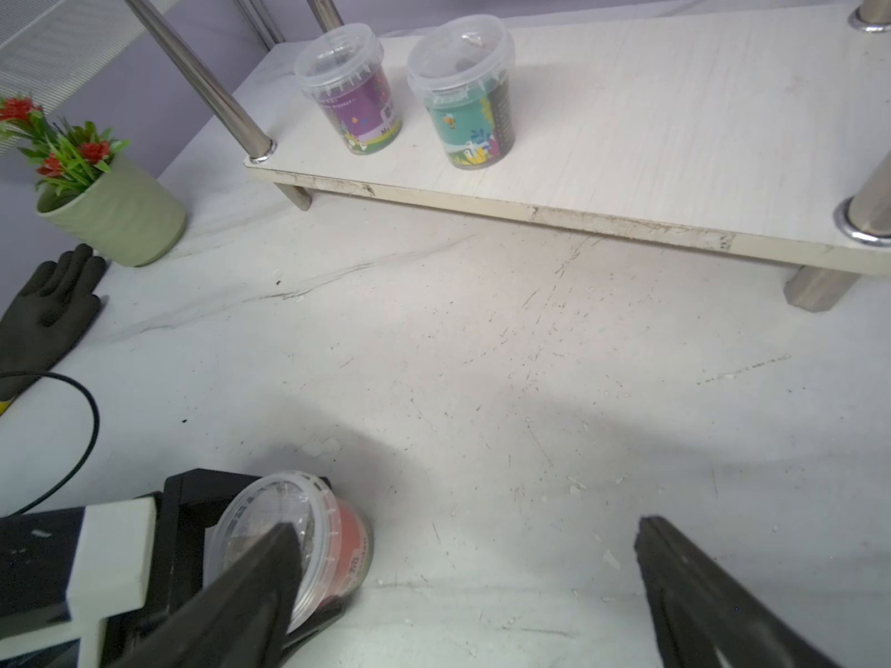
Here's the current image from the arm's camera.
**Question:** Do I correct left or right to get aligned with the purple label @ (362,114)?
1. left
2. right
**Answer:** 1.

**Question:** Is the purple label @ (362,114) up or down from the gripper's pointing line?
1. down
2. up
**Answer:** 2.

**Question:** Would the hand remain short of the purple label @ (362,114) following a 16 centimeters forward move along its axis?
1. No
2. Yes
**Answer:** 2.

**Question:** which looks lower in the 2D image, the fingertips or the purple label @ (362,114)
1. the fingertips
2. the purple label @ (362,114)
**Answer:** 1.

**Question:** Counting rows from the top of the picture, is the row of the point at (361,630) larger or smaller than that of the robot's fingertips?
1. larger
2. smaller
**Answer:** 1.

